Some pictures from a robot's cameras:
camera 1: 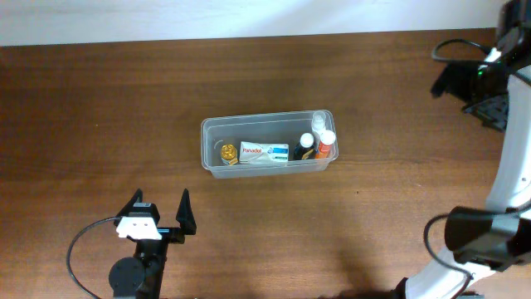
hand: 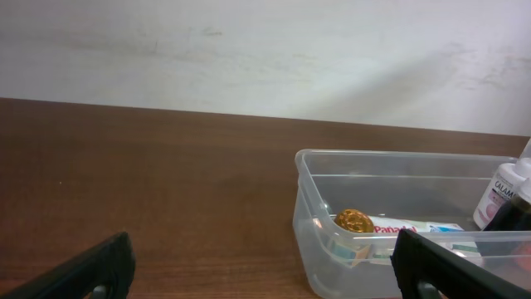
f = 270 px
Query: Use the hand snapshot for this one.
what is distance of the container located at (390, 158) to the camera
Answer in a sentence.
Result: The camera sees the container located at (390, 158) at a depth of 33.7 cm.
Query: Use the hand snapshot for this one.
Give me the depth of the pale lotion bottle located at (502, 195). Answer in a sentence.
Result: The range from the camera to the pale lotion bottle located at (502, 195) is 32.8 cm.
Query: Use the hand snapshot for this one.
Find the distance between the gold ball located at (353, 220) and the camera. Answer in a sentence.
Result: The gold ball located at (353, 220) appears at a camera distance of 28.3 cm.
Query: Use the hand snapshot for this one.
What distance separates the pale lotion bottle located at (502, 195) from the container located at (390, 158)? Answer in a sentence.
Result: The pale lotion bottle located at (502, 195) and the container located at (390, 158) sit about 14.3 cm from each other.
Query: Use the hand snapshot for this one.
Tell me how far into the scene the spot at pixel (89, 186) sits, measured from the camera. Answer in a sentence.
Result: The distance between the lens and the spot at pixel (89, 186) is 35.8 cm.
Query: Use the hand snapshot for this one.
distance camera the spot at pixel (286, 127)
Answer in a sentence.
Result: The spot at pixel (286, 127) lies at roughly 59.8 cm from the camera.
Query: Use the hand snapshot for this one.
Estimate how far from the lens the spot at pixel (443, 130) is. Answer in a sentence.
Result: Along the camera's viewing axis, the spot at pixel (443, 130) is 70.5 cm out.
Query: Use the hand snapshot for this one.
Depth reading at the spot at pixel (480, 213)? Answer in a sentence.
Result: The camera sees the spot at pixel (480, 213) at a depth of 36.8 cm.
